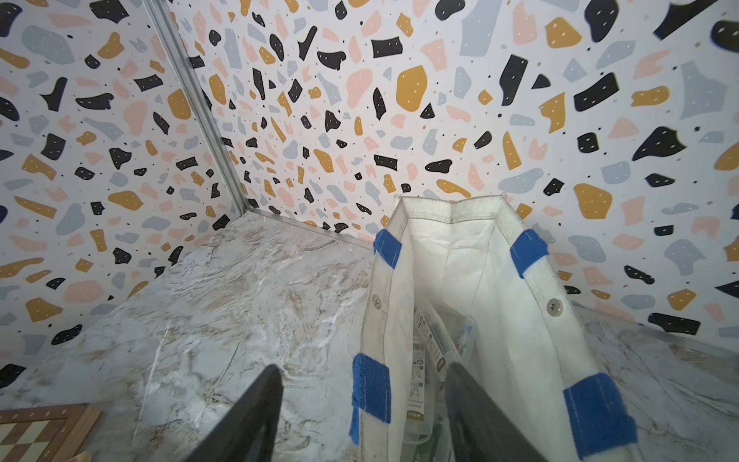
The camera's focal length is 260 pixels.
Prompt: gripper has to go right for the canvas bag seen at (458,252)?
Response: yes

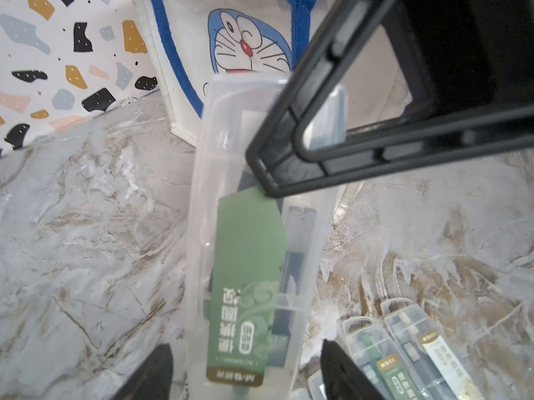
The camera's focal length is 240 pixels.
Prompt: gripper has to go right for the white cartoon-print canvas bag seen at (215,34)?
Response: no

